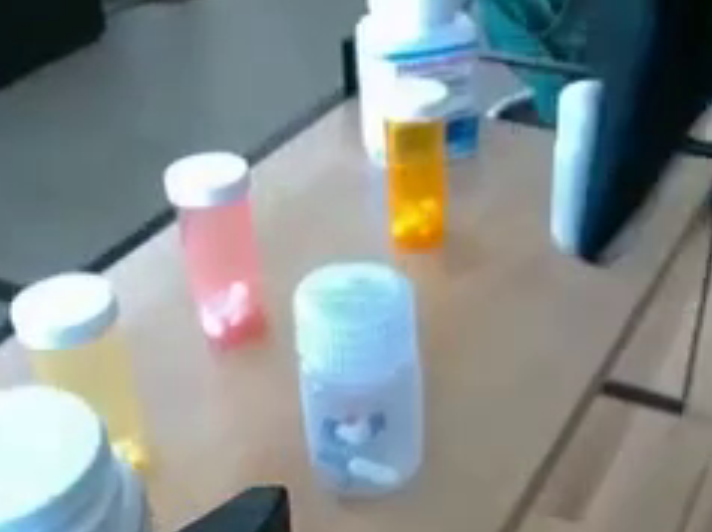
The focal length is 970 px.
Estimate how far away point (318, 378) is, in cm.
25.4
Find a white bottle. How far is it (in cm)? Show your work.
Pixel: (420, 34)
Edge pixels: (357, 61), (474, 61)
Size in the image = 474 - 357 = 117 px
Physical size ≈ 5.1 cm
Distance = focal length · physical size / size in the image = 970 · 5.1 / 117 = 42.3 cm
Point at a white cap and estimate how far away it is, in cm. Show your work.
Pixel: (67, 303)
Edge pixels: (13, 328), (116, 294)
Size in the image = √((116 - 13)² + (328 - 294)²) = 108 px
Physical size ≈ 2.7 cm
Distance = focal length · physical size / size in the image = 970 · 2.7 / 108 = 24.2 cm
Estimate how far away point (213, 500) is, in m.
0.282
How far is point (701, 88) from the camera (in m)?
0.256
